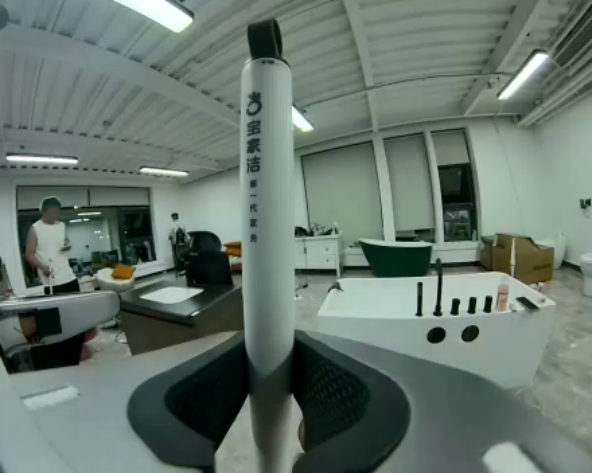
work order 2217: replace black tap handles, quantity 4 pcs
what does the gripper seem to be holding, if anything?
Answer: a white pole or handle with dark chinese writing on it
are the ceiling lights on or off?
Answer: they're on
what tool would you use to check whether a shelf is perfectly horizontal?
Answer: a spirit level
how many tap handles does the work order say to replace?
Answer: it says to replace 4 pcs.
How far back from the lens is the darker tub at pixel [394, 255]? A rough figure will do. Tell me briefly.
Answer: Close to 3.1 m.
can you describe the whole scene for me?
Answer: it's a big white room with a ribbed ceiling, long lights and tall windows, and there are bathtubs and cardboard boxes on the right. on the left a person in a white sleeveless top stands near a dark desk. a white pole with dark writing stands upright in the middle, close to the camera.
